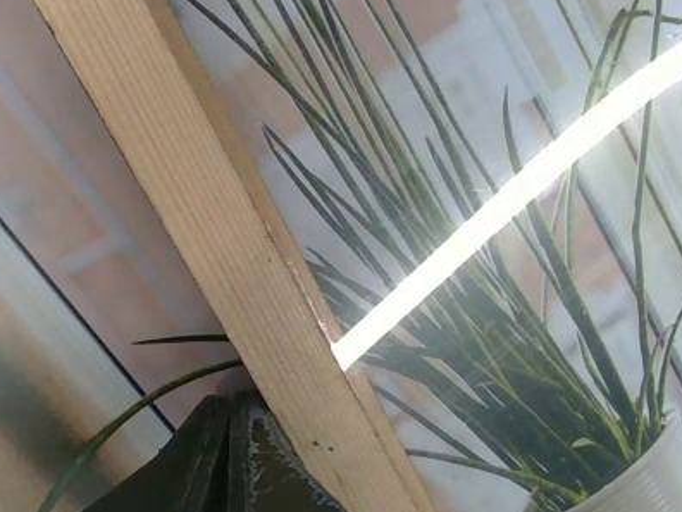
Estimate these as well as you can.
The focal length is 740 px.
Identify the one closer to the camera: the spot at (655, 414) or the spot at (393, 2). It looks like the spot at (393, 2) is nearer.
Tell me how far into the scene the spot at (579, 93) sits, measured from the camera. The depth is 15.7 centimeters.
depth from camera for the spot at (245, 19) Approximately 13.6 centimeters.
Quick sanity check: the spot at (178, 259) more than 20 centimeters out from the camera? no
